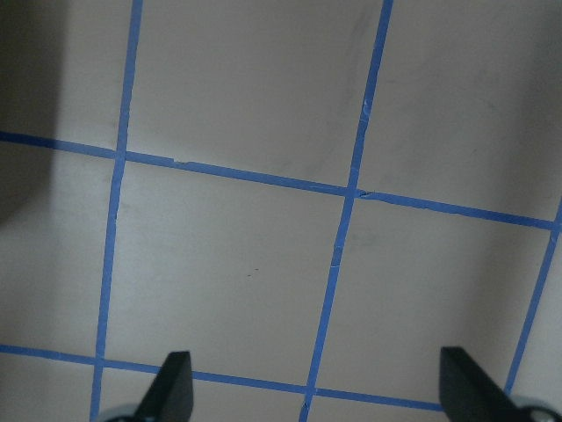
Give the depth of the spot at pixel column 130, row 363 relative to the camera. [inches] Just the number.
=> 18.6
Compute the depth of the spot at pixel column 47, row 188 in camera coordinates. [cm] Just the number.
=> 43.1
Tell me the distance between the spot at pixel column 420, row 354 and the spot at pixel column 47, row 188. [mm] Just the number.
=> 462
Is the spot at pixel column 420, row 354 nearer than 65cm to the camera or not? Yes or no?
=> yes
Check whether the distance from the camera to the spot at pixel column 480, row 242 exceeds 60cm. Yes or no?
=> no
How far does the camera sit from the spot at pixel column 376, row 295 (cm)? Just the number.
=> 47.0
